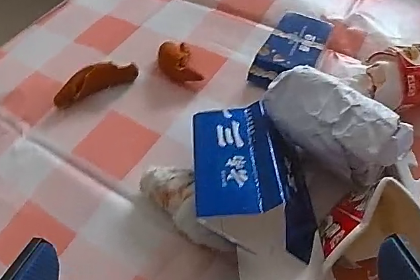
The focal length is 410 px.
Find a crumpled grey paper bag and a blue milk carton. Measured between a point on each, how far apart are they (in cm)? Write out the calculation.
Crumpled grey paper bag: pixel (332, 121), depth ≈ 26.7 cm
Blue milk carton: pixel (236, 167), depth ≈ 27.9 cm
Difference in the image plane ≈ 7.1 cm
Depth difference = 27.9 − 26.7 = 1.2 cm
Distance = √(difference in the image plane² + depth difference²) = √(7.1² + 1.2²) = 7.2 cm
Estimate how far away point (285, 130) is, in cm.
29.6
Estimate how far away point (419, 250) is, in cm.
20.6
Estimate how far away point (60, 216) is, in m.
0.303
